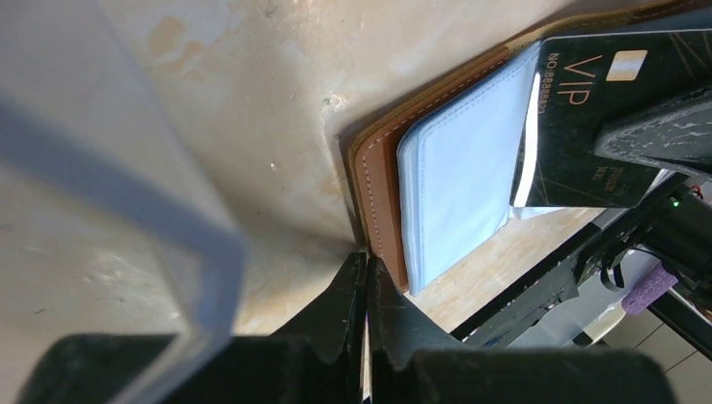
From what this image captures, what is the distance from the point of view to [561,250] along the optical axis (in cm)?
33.9

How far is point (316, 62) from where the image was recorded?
9.1 centimetres

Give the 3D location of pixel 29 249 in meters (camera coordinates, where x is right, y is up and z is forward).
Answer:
(-0.064, -0.009, 0.081)

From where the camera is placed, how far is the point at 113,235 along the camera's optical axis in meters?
0.09

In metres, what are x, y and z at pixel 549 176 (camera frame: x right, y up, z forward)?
(0.080, 0.010, 0.169)

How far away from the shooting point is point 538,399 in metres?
0.03

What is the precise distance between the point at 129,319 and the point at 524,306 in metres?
0.33

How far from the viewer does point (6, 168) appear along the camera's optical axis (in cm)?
7.0

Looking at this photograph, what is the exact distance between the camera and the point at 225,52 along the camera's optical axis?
0.08m

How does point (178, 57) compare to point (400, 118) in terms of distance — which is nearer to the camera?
point (178, 57)

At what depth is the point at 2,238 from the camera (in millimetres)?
77

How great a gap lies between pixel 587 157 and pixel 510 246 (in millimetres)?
97

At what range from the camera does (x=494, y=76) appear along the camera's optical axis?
0.393ft

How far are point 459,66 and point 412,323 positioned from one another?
0.239 ft

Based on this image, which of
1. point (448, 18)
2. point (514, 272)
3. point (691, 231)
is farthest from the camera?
point (691, 231)

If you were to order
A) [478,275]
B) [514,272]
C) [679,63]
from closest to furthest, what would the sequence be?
[679,63] < [478,275] < [514,272]

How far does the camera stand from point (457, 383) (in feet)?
0.10

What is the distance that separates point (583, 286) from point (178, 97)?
495 mm

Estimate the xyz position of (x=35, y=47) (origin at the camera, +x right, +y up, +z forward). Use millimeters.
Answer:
(-47, 23, 62)

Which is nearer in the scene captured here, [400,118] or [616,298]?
[400,118]

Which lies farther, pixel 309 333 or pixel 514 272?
pixel 514 272

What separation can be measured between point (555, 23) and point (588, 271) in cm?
31.3

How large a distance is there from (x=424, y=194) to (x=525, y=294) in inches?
9.81
